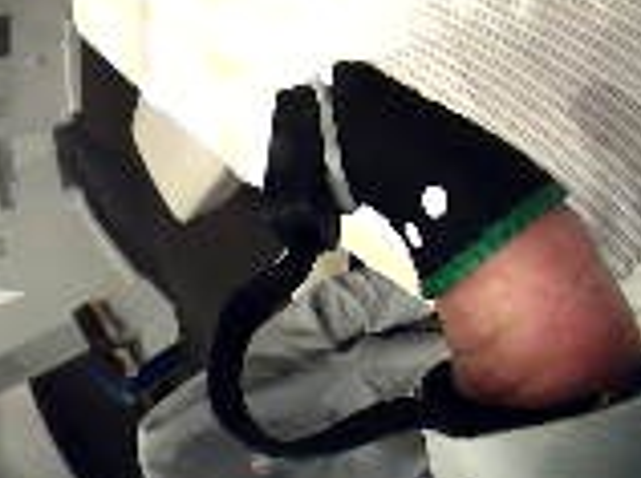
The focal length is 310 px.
Next: the surface at x=306, y=38 or the surface at x=172, y=180, which is closer to the camera? Format: JSON
Answer: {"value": "surface at x=306, y=38"}
Can you tell how far the surface at x=265, y=62 is from the camera in centimeters? Round it. Format: JSON
Answer: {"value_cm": 23}
Looking at this photo, what's the depth of the surface at x=265, y=42 in centimeters? Round it. Format: JSON
Answer: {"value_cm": 22}
Checking: how far is the surface at x=168, y=313 from my camera right now in centimeters? Round it. Format: JSON
Answer: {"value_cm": 263}
